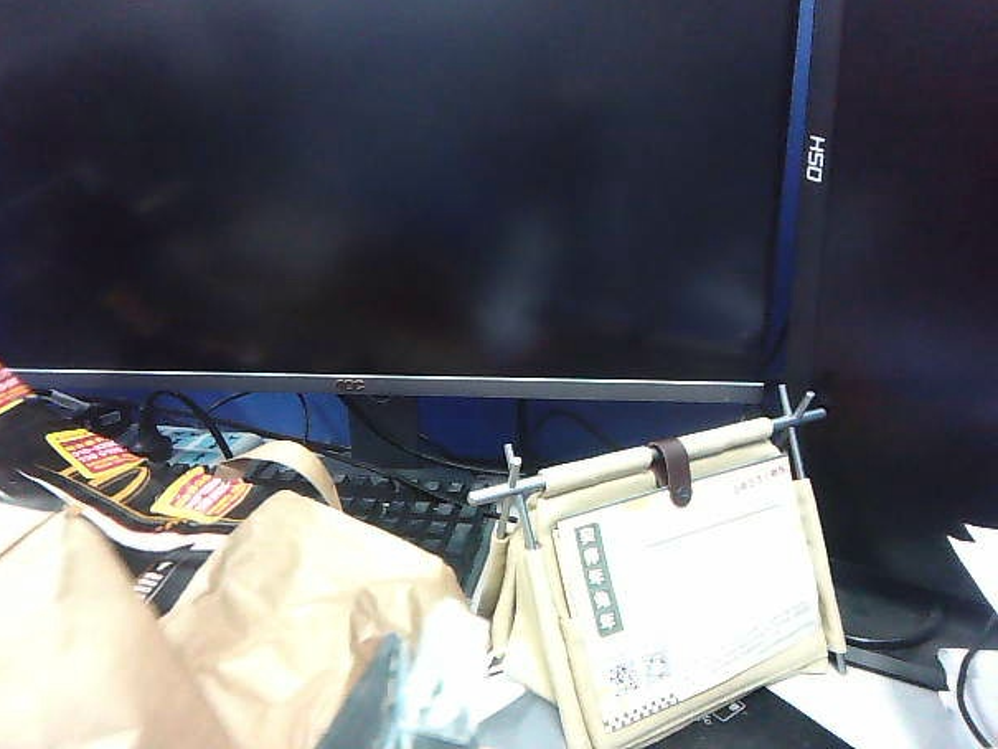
Q1. Along the approach axis only, how far from the fingertips to the calendar @ [687, 593]? Answer in a sentence.
A1. It's 23.6 centimetres.

Q2. right of the claw: the calendar @ [687, 593]? Return a boolean.
A2. true

